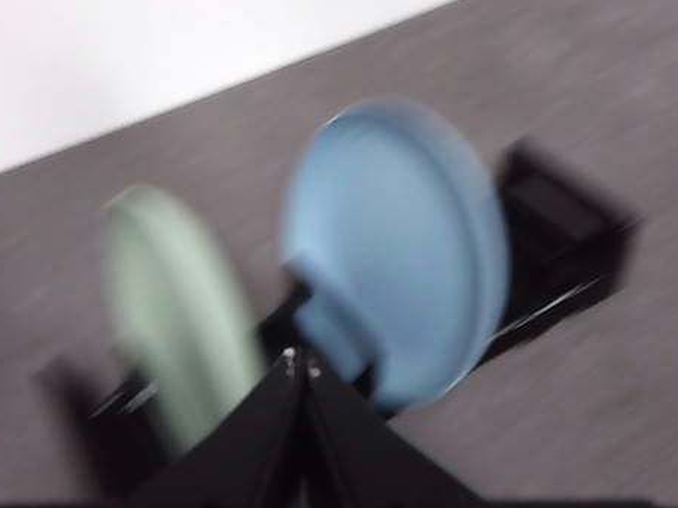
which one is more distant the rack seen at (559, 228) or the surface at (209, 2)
Given the rack seen at (559, 228) and the surface at (209, 2), the farther one from the lens is the surface at (209, 2).

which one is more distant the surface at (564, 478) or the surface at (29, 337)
Given the surface at (564, 478) and the surface at (29, 337), the farther one from the lens is the surface at (29, 337).

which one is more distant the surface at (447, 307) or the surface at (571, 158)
Given the surface at (447, 307) and the surface at (571, 158), the farther one from the lens is the surface at (571, 158).

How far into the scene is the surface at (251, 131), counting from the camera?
The range from the camera to the surface at (251, 131) is 731 millimetres.

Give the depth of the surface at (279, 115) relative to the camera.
The camera is separated from the surface at (279, 115) by 748 millimetres.

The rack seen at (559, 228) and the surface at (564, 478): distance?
The 3D distance between the rack seen at (559, 228) and the surface at (564, 478) comes to 178 millimetres.

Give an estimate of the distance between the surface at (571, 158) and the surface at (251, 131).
Straight-line distance, the surface at (571, 158) to the surface at (251, 131): 329 millimetres.

